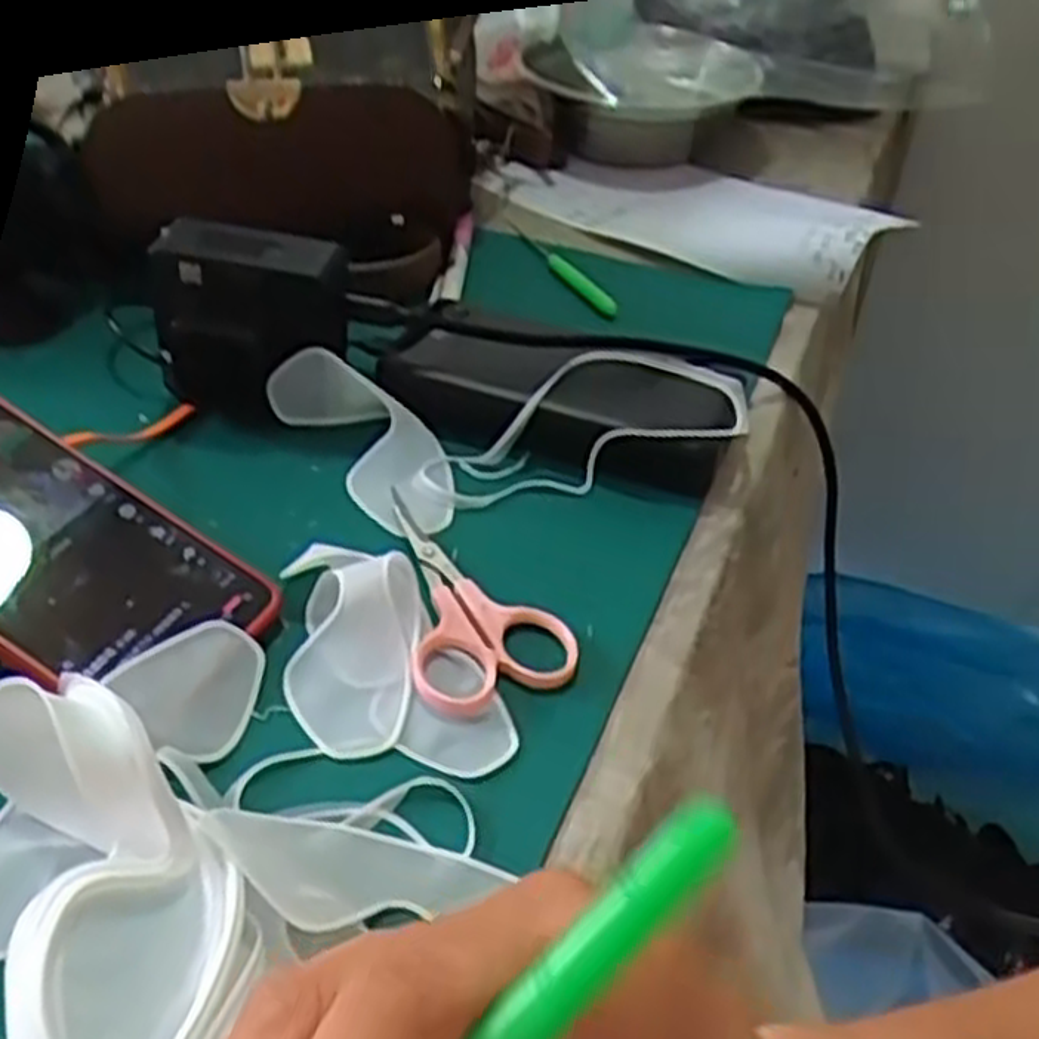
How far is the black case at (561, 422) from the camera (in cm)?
46.3
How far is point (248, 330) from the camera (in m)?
0.443
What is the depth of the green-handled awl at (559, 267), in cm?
58.7
